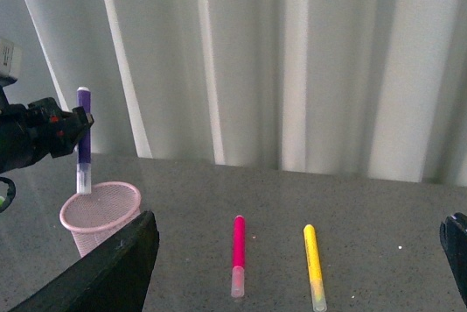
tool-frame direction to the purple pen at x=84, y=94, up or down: down
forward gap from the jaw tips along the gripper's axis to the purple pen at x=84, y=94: 30.1 centimeters
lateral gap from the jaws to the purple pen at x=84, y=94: 22.0 centimeters left
